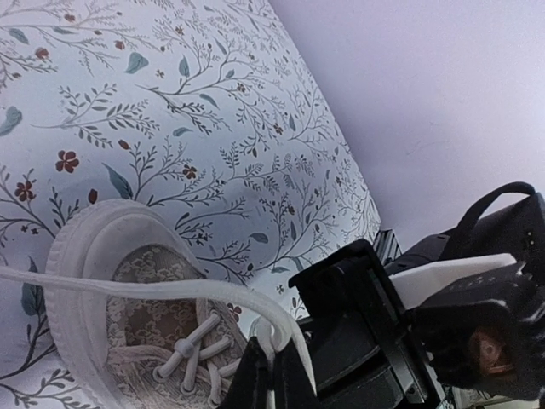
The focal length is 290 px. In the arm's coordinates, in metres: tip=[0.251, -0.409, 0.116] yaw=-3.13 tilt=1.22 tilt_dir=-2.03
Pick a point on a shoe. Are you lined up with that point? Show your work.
Shoe: at (140, 348)
Where the gripper would land if lowered vertically: (270, 347)
Error right in the picture ≈ -0.019 m
Error up in the picture ≈ -0.004 m
Picture right, in the arm's axes = (cos(yaw), sin(yaw)) = (cos(-3.13), sin(-3.13)) = (-1.000, -0.012)
Picture up, in the arm's axes = (-sin(yaw), cos(yaw)) = (0.012, -1.000)
Move = error right * picture right + error up * picture up = -0.019 * (-1.000, -0.012) + (-0.004) * (0.012, -1.000) = (0.019, 0.004) m
New position = tip + move = (0.251, -0.409) + (0.019, 0.004) = (0.270, -0.405) m
Length of the move = sqrt(0.019^2 + 0.004^2) = 0.019 m
Lined up (within 0.02 m)? 0.019 < 0.02, so yes
